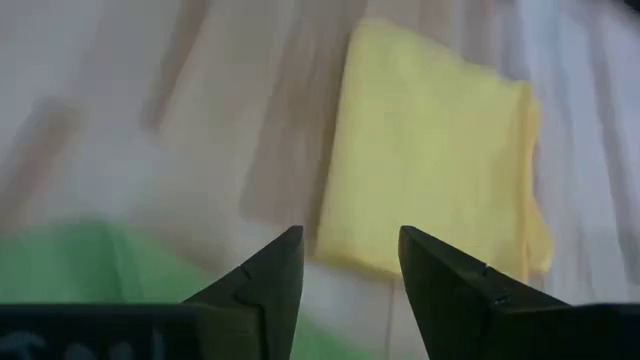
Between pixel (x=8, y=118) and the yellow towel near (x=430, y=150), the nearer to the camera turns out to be pixel (x=8, y=118).
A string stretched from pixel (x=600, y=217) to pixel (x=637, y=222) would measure 2 inches.
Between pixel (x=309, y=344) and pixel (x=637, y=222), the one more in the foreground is pixel (x=309, y=344).
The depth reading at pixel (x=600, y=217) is 11 inches.
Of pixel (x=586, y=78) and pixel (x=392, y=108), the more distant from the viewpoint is pixel (x=586, y=78).
